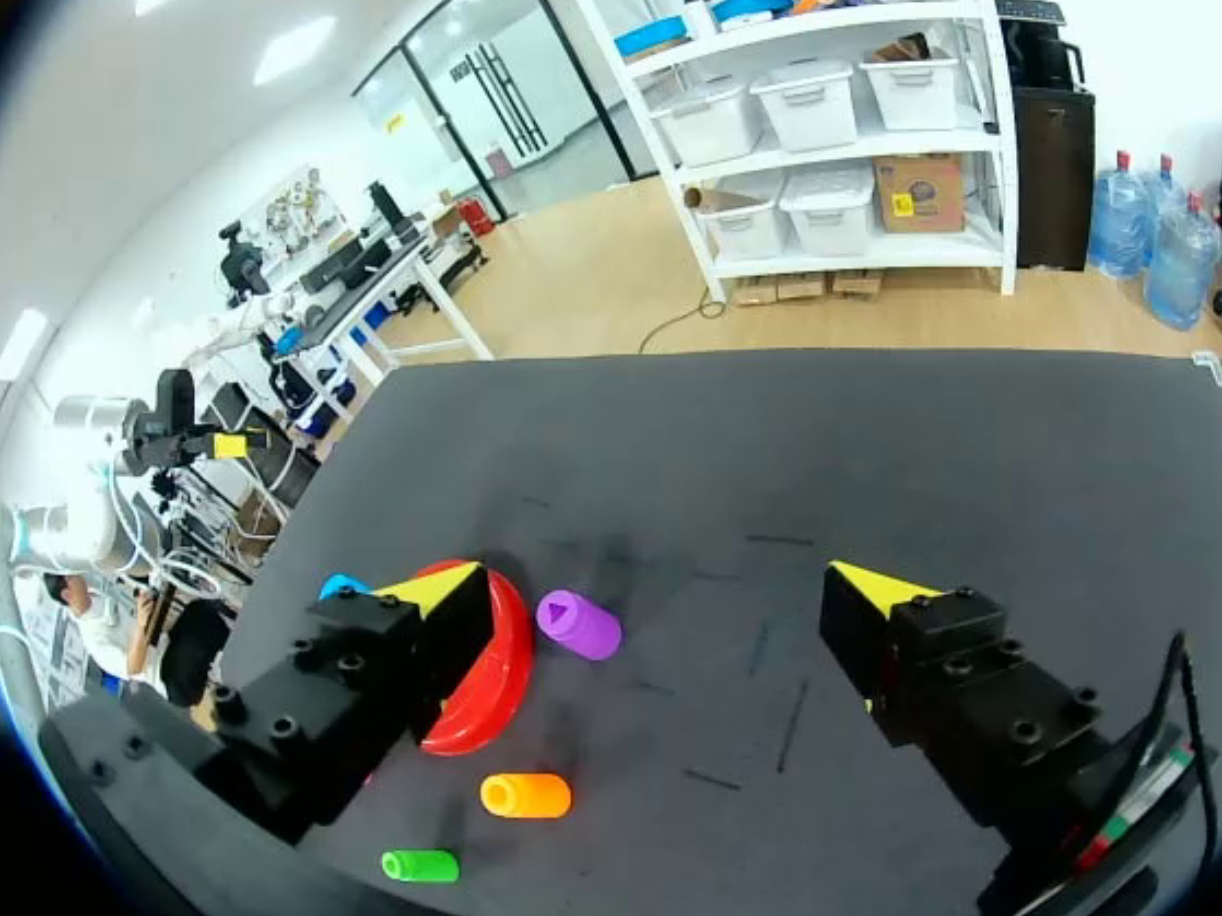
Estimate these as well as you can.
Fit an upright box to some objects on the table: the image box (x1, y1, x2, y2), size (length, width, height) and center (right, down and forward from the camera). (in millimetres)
1. purple cup: [536, 590, 623, 660], [32, 32, 52], [-20, 110, 285] mm

